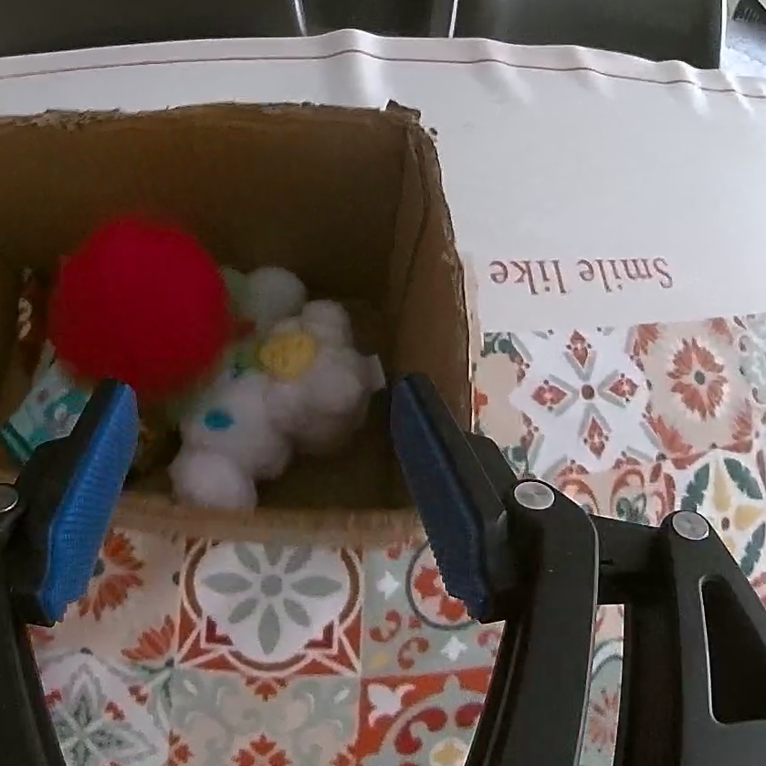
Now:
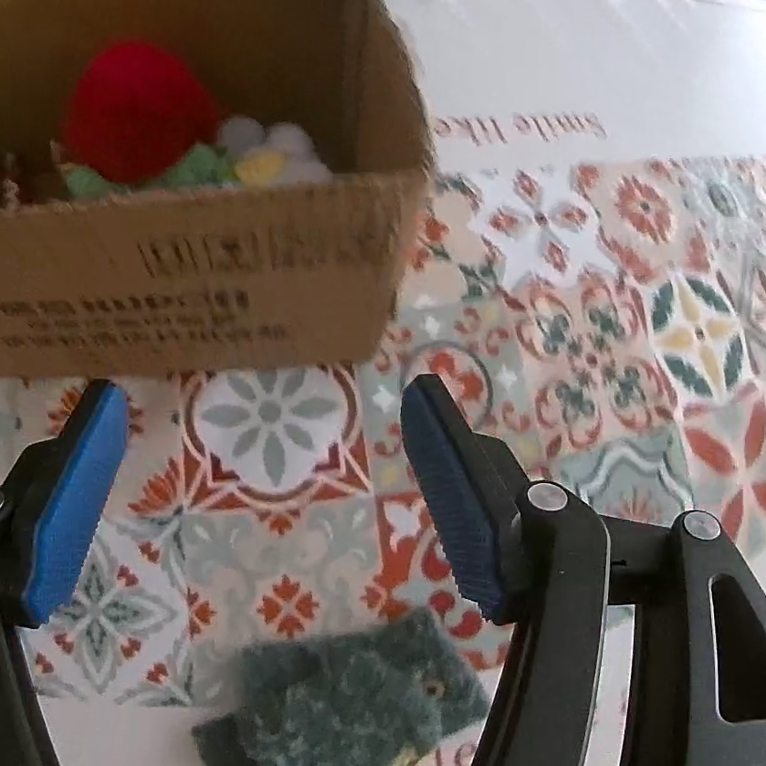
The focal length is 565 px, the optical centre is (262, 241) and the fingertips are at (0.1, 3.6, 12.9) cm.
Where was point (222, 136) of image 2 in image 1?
[251, 298]
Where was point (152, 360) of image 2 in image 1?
[159, 520]
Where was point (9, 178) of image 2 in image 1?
[24, 296]
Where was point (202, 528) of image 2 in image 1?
[190, 682]
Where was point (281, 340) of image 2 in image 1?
[292, 518]
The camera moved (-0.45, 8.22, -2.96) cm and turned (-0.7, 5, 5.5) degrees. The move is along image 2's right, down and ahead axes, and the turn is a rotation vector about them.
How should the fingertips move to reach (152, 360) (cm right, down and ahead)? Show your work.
Match in image 1: (159, 520)
Lens distortion: too large to triangulate
Depth by eye ≈ 26.4 cm
Right of the camera ≈ -5.3 cm
Down from the camera ≈ 5.7 cm
Offset = (right, down, depth) − fingertips = (-5.3, 5.7, 26.4) − (0.1, 3.6, 12.9) = (-5.4, 2.1, 13.5) cm
If I closed now, would that point be between the fingertips? no
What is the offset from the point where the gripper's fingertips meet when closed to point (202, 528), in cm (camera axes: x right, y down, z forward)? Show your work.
Match in image 1: (190, 682)
Lens distortion: too large to triangulate
Depth by eye ≈ 24.4 cm
Right of the camera ≈ -2.9 cm
Down from the camera ≈ 13.7 cm
Offset = (right, down, depth) − fingertips = (-2.9, 13.7, 24.4) − (0.1, 3.6, 12.9) = (-3.0, 10.1, 11.5) cm
If I closed now, would that point be between the fingertips? no
